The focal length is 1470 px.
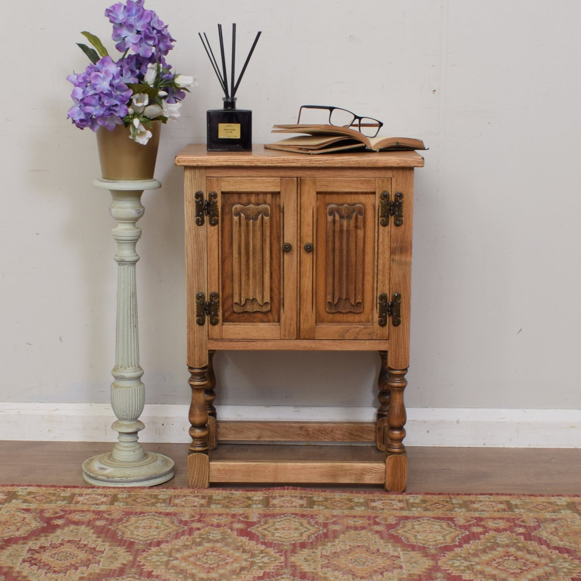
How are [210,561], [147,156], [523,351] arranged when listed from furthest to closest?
[523,351] → [147,156] → [210,561]

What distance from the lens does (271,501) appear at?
4.55 metres

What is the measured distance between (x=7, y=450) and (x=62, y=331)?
19.2 inches

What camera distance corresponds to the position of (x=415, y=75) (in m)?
5.14

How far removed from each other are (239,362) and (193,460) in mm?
851

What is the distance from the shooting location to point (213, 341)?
4.54m

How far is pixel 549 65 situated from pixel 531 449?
143 centimetres

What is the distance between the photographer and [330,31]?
5.10m

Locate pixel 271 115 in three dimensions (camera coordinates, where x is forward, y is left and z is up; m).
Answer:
(5.21, 0.07, 0.62)

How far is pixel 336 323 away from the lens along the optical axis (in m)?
4.53

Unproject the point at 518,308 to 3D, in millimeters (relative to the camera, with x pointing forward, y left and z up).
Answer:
(5426, -842, -67)

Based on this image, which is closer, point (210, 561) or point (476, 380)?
point (210, 561)

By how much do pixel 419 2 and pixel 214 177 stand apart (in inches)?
45.7

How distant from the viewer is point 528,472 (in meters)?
5.08

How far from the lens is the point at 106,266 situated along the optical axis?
5426 mm

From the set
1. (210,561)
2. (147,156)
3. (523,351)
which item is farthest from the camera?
(523,351)

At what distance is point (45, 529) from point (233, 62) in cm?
158

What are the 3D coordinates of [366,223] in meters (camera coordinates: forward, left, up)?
(4.43, -0.23, 0.20)

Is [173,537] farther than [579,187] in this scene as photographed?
No

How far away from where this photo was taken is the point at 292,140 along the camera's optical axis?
4.70m

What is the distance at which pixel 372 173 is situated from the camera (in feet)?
14.4

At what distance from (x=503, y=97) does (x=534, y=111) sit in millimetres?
121

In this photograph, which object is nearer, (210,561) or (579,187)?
(210,561)
